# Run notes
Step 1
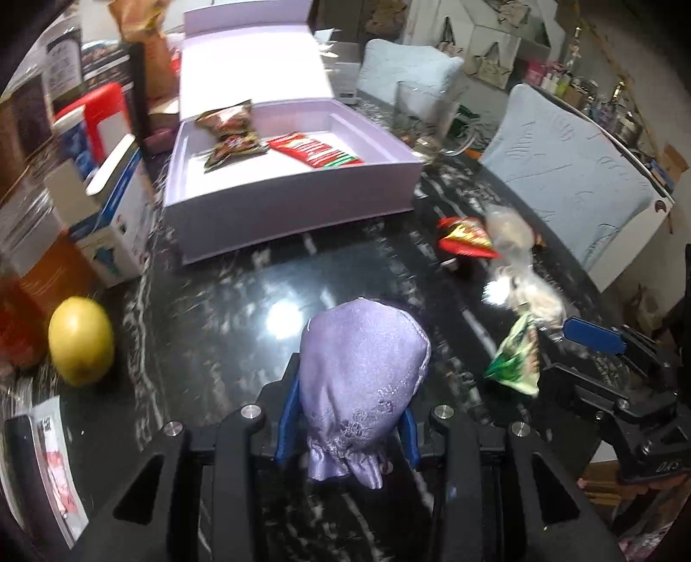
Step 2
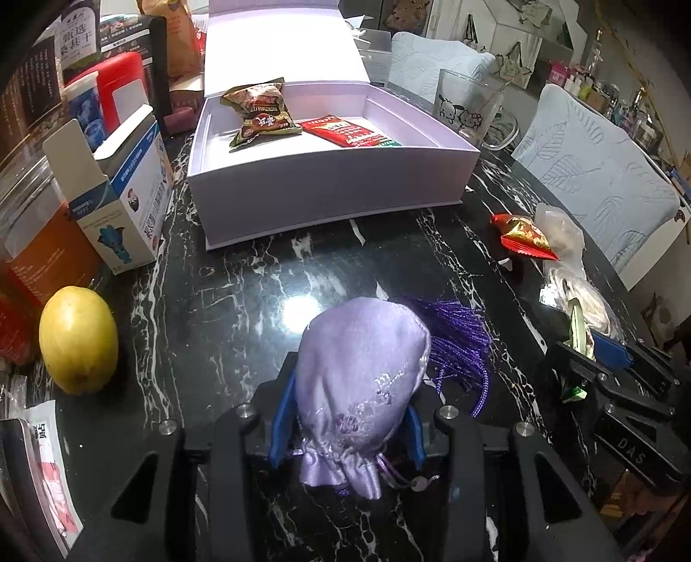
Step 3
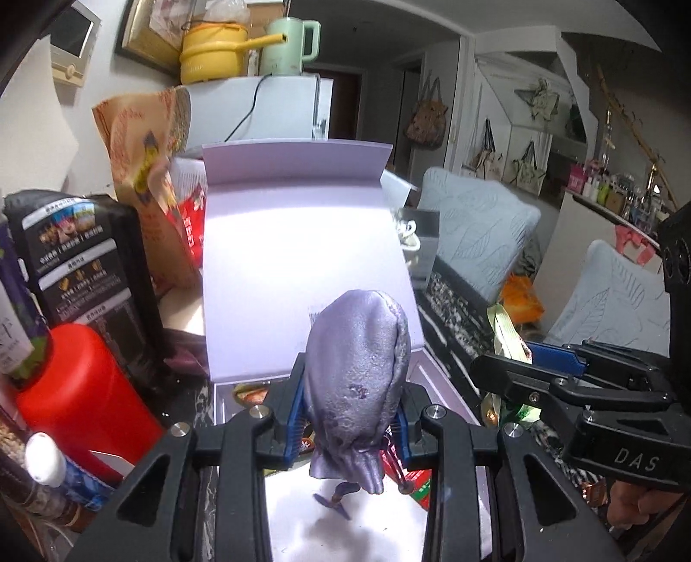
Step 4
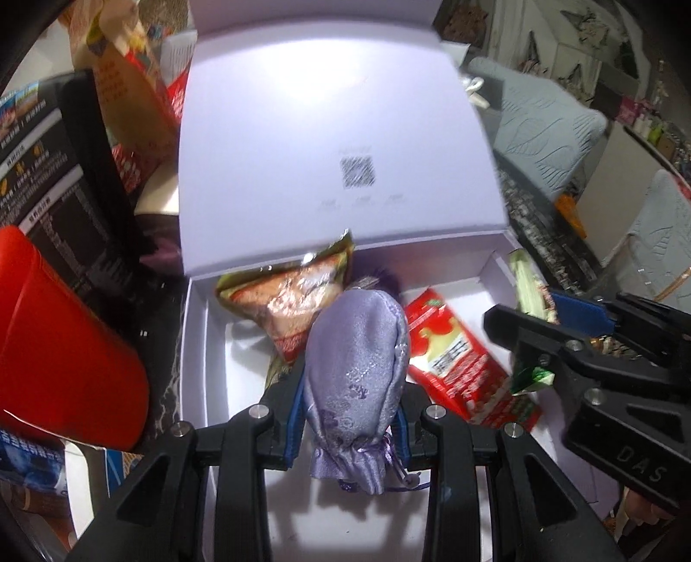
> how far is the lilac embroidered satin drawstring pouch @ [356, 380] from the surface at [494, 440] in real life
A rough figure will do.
The distance is about 2 inches.
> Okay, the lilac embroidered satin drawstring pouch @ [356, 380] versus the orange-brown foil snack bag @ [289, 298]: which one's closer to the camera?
The lilac embroidered satin drawstring pouch is in front.
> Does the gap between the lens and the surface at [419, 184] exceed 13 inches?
Nope
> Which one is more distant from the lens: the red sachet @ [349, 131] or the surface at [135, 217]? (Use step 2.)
The red sachet @ [349, 131].
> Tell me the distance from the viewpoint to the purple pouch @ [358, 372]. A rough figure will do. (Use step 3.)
3 inches from the camera.
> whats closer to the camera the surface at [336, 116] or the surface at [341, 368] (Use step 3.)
I'd say the surface at [341, 368].
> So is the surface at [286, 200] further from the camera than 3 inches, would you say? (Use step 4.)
Yep
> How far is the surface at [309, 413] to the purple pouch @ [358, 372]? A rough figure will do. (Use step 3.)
~1 inch
